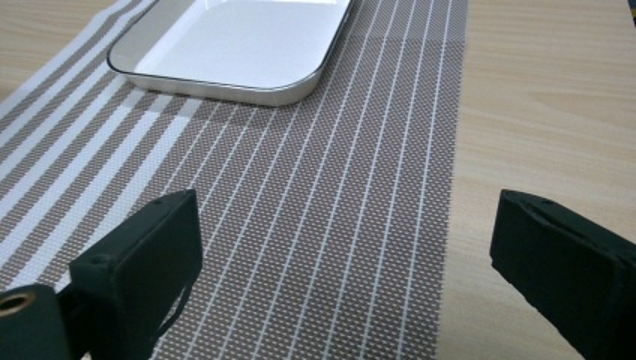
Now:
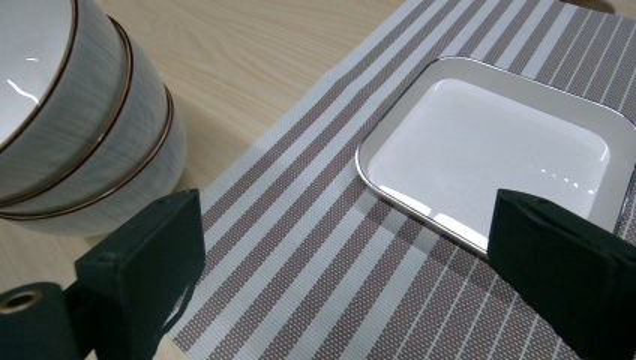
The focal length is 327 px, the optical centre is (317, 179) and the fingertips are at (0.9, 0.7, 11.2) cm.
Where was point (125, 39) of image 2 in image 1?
out of view
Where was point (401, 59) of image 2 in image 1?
out of view
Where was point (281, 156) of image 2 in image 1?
[49, 89]
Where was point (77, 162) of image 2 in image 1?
out of view
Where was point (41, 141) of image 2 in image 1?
out of view
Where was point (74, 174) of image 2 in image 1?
out of view
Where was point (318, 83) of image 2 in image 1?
[90, 23]
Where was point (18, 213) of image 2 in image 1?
out of view
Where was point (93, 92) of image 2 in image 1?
out of view
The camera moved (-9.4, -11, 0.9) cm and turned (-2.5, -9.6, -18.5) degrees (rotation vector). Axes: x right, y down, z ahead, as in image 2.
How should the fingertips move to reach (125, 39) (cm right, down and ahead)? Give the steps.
Match in image 1: out of view, so can't triangulate
Estimated depth ≈ 16.3 cm
Right of the camera = (x - centre x) · depth / focal length = (125 - 317) · 16.3 / 327 = -9.6 cm
Down from the camera = (y - centre y) · depth / focal length = (39 - 179) · 16.3 / 327 = -7.0 cm
From the fingertips = (right, down, depth) - fingertips = (-9.6, -7.0, 16.3) - (0.9, 0.7, 11.2) = (-10.5, -7.7, 5.1) cm
Between the fingers? no
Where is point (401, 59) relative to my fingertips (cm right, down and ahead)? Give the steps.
Match in image 1: out of view, so can't triangulate
Estimated depth ≈ 30.0 cm
Right of the camera = (x - centre x) · depth / focal length = (401 - 317) · 30.0 / 327 = 7.7 cm
Down from the camera = (y - centre y) · depth / focal length = (59 - 179) · 30.0 / 327 = -11.0 cm
From the fingertips = (right, down, depth) - fingertips = (7.7, -11.0, 30.0) - (0.9, 0.7, 11.2) = (6.8, -11.7, 18.8) cm
Between the fingers? no
